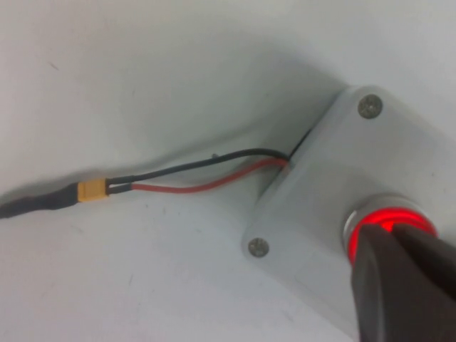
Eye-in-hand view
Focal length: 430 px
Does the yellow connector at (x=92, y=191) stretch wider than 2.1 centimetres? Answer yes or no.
no
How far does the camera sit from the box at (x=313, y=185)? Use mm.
The camera is 145 millimetres from the box at (x=313, y=185).
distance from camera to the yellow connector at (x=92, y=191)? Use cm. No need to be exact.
Estimated at 23 centimetres.
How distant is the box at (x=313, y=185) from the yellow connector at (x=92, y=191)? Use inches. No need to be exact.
About 5 inches, straight-line.
